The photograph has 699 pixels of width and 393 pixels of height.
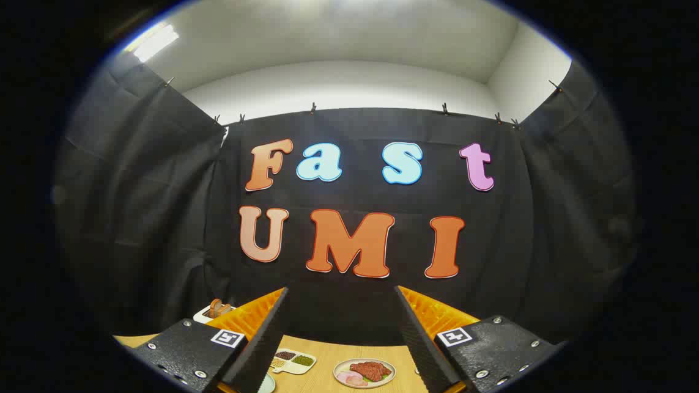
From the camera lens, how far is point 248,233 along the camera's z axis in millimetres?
892

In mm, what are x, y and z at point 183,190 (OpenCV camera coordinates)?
(-880, -54, 800)

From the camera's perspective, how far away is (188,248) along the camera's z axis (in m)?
0.782

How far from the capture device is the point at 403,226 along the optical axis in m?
0.812

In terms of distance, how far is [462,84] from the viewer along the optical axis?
1.456 meters

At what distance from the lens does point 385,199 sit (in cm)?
85.3

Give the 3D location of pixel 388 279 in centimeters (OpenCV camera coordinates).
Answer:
(16.4, 39.6, 76.1)

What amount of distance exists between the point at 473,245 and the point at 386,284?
43.5cm

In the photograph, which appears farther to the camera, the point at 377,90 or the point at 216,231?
the point at 377,90

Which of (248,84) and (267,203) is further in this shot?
(248,84)

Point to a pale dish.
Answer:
(265,385)

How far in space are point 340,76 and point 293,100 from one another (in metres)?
0.495

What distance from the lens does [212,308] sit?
1.496 feet

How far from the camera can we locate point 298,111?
110.2 centimetres

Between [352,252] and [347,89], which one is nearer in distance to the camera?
[352,252]

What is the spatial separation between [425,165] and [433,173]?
0.055 metres

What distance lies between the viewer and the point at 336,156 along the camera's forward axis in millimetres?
937

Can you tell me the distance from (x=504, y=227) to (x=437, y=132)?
0.636m
